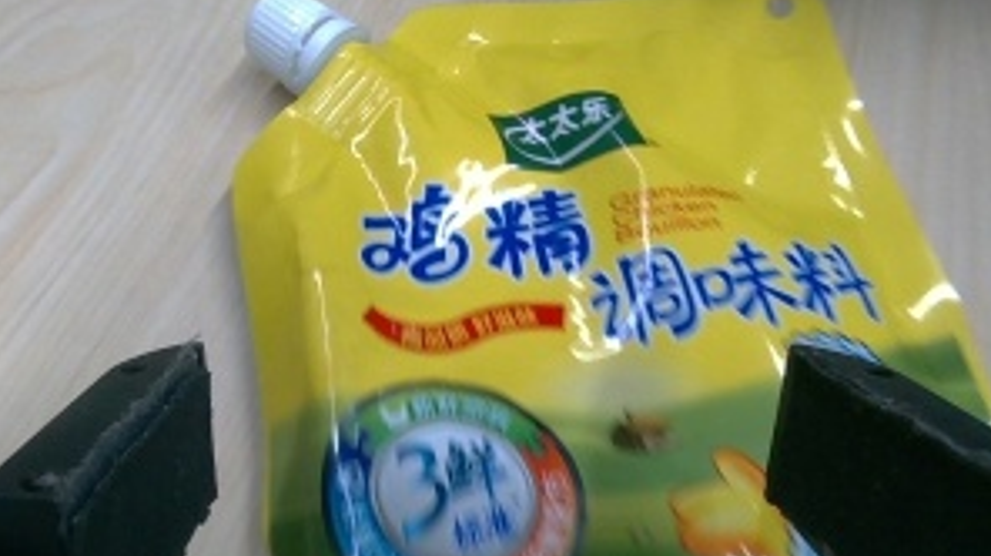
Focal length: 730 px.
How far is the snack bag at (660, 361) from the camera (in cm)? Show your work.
Real size ≈ 14.6 cm
Edges: (259, 370), (975, 355)
Size in the image = √((975 − 259)² + (370 − 355)²) = 716 px
Distance from the camera = focal length × real size / size in the image = 730 × 14.6 / 716 = 14.9 cm
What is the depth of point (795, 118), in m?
0.174
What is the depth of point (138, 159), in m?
0.166
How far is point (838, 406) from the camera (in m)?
0.080
